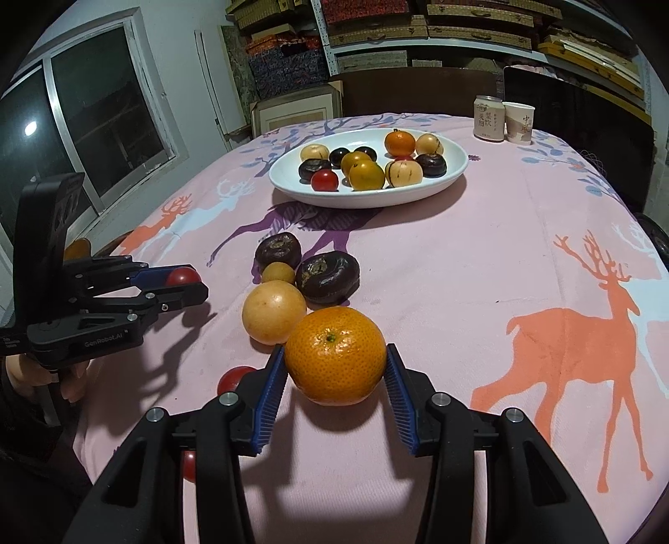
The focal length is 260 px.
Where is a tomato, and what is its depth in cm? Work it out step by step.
Position in the image: (324, 180)
Opposite edges: (310, 180), (338, 180)
Size in pixels = 338 - 310 = 28 px
Real size ≈ 3.1 cm
Depth = focal length · real size / size in pixels = 260 · 3.1 / 28 = 28.8 cm
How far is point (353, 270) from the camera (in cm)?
18.4
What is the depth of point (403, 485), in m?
0.095
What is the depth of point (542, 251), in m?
0.175
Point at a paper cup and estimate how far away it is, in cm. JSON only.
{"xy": [519, 116], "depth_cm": 31.7}
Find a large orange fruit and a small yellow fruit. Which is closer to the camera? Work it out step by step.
Large orange fruit: at (335, 350), depth ≈ 10.2 cm
Small yellow fruit: at (277, 270), depth ≈ 19.0 cm
Compare the depths: 10.2 < 19.0
Closer: large orange fruit
